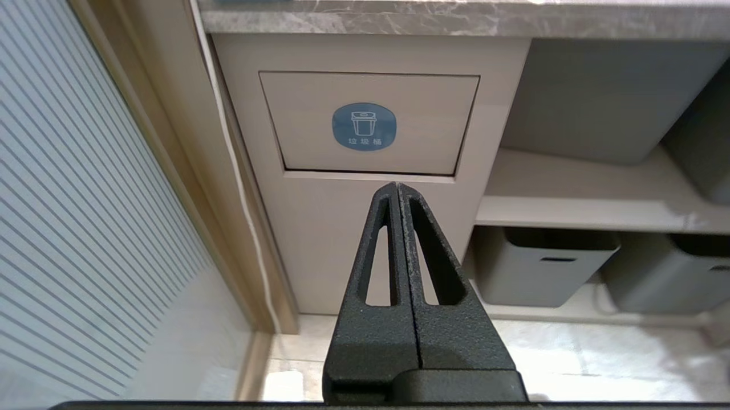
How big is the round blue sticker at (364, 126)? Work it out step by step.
Actual size ≈ 9.7 cm
Edge pixels: (332, 126), (396, 126)
Apparent size = 396 − 332 = 64 px
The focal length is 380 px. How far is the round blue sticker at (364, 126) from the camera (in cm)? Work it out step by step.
Distance = focal length × actual size / apparent size = 380 × 9.7 / 64 = 57.6 cm
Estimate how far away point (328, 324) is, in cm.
107.2
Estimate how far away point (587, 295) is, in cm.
107.6
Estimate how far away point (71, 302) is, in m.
0.381
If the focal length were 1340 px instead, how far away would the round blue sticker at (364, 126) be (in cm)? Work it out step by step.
Distance = focal length × actual size / apparent size = 1340 × 9.7 / 64 = 203.1 cm
